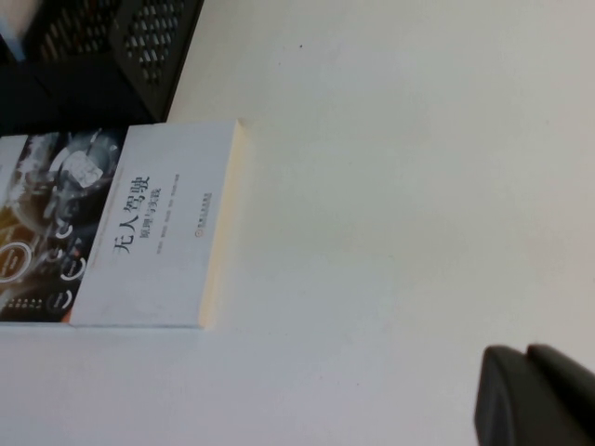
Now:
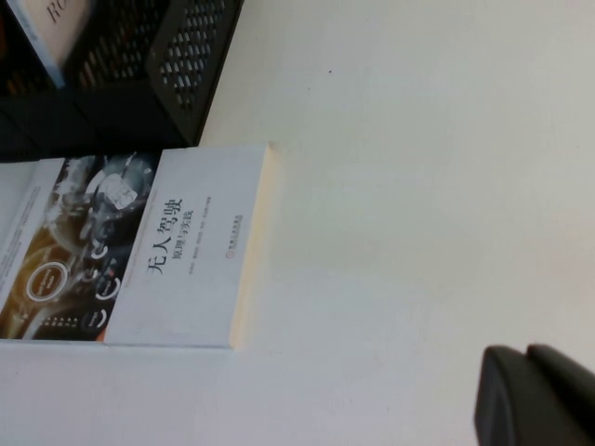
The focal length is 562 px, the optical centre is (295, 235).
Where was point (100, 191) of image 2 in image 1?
[65, 169]
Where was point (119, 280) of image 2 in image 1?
[84, 260]
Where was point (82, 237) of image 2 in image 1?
[46, 216]
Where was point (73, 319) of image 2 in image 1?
[38, 300]
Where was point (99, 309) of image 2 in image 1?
[65, 290]
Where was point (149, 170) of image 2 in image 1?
[114, 147]
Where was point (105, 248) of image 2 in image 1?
[70, 227]
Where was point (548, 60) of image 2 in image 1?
[518, 36]
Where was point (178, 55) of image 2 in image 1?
[144, 28]
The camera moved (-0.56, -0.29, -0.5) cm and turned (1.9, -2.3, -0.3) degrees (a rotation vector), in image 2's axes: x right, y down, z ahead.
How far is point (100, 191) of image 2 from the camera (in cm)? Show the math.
Match in image 1: (65, 169)
Lens distortion: small
Without the rotation = (65, 169) rotated by (-1.9, 2.3, 0.3) degrees = (92, 188)
Parallax in x = 92 − 100 = -8 px, too small to triangulate
Depth by eye ≈ 52.6 cm
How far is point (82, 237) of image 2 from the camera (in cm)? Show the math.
Match in image 1: (46, 216)
Lens distortion: small
Without the rotation = (46, 216) rotated by (-1.9, 2.3, 0.3) degrees = (73, 234)
Parallax in x = 73 − 82 = -9 px, too small to triangulate
Depth by eye ≈ 50.2 cm
